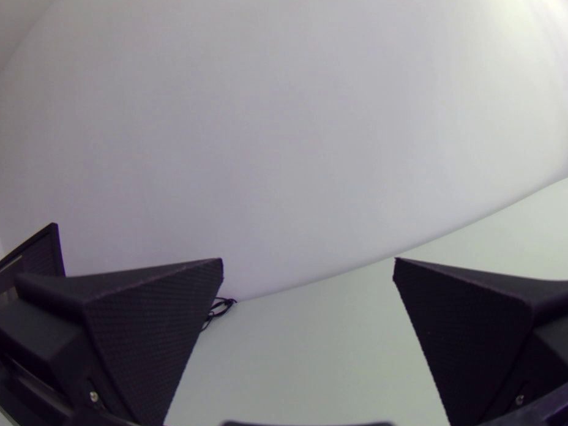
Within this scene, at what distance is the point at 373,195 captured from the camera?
0.773m

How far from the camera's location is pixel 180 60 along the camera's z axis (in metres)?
0.801

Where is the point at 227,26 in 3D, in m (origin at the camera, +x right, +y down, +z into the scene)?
(-0.198, -0.607, 0.752)

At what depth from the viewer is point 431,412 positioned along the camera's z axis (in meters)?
0.238

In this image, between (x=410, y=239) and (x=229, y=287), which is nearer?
(x=410, y=239)

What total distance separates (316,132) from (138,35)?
0.813 meters

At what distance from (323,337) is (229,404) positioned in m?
0.233

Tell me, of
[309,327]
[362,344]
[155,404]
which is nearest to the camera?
[155,404]

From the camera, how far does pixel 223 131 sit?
81.7 cm

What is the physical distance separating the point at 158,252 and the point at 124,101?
22.84 inches

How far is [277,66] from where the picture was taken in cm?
75.2

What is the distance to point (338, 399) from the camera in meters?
0.337

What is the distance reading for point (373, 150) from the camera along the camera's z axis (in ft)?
2.459

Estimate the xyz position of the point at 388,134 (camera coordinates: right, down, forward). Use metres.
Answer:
(0.297, -0.221, 0.733)

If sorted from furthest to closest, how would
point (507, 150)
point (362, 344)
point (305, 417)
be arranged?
point (507, 150) → point (362, 344) → point (305, 417)

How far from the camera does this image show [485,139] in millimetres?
674

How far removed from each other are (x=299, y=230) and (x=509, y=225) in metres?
0.616

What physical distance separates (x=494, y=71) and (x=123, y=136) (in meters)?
1.329

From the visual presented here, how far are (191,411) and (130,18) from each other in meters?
1.313

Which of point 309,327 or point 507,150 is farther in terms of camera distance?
point 507,150

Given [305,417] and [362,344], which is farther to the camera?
[362,344]

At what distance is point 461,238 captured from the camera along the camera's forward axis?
0.661m

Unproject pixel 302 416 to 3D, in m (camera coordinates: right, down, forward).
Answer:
(0.020, 0.298, 0.326)
